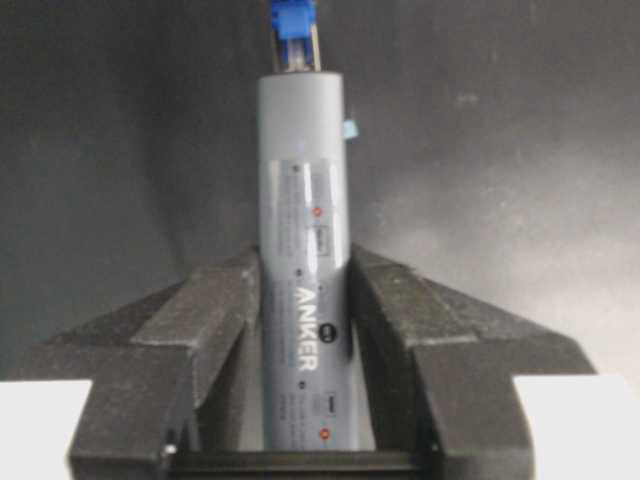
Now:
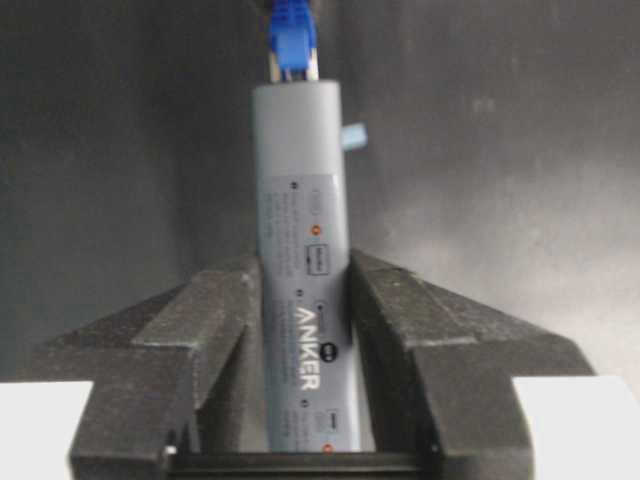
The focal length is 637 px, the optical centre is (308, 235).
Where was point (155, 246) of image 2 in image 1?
[155, 236]
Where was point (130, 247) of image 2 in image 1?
[131, 238]
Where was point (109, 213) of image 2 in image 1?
[110, 205]
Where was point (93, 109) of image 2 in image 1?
[93, 105]
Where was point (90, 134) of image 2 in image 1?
[90, 129]
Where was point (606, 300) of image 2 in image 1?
[583, 282]
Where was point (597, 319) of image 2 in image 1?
[575, 300]
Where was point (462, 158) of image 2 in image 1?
[447, 150]
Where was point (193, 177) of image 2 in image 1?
[191, 170]
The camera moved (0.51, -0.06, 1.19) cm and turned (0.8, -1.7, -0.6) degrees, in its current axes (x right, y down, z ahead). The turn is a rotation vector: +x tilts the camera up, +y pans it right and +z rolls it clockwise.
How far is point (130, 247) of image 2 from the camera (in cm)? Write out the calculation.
Match in image 1: (131, 238)
Lens distortion: small
Without the rotation = (131, 238) rotated by (-0.8, 1.7, 0.6) degrees = (151, 245)
Shift in x = 151 − 130 = 21 px
Pixels from centre = 151 − 308 = -157 px
Depth = (focal length × move right − pixels from centre × move ahead) / shift = (637 × 0.51 − (-157) × 1.19) / 21 = (324.87 − (-186.83)) / 21 = 511.7 / 21 = 24.4 cm
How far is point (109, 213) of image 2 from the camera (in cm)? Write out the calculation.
Match in image 1: (110, 205)
Lens distortion: small
Without the rotation = (110, 205) rotated by (-0.8, 1.7, 0.6) degrees = (131, 212)
Shift in x = 131 − 109 = 22 px
Pixels from centre = 131 − 308 = -177 px
Depth = (focal length × move right − pixels from centre × move ahead) / shift = (637 × 0.51 − (-177) × 1.19) / 22 = (324.87 − (-210.63)) / 22 = 535.5 / 22 = 24.3 cm
